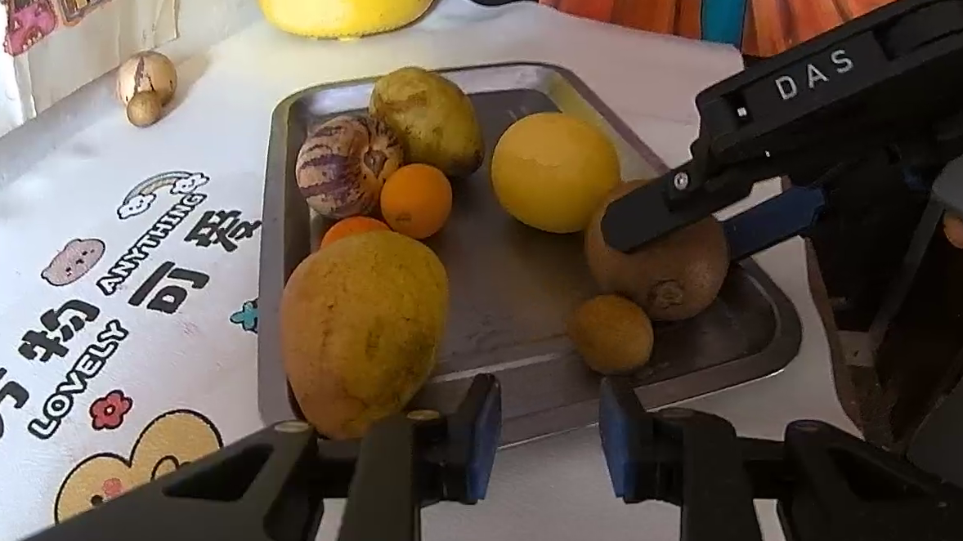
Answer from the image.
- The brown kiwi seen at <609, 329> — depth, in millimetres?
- The camera is 202 mm from the brown kiwi seen at <609, 329>.
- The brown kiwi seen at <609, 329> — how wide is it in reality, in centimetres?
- Best guess: 2.6 cm.
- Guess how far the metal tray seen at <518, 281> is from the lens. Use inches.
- Close to 10.0 in.
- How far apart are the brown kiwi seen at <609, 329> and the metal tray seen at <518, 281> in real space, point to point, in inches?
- Straight line: 2.5 in.
